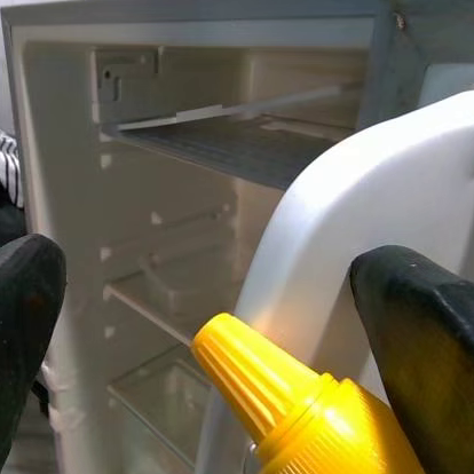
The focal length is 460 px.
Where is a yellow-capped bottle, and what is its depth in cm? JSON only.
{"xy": [315, 444], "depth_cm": 7.6}
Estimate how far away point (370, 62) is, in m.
0.155
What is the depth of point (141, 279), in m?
0.642
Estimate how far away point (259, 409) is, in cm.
8.1
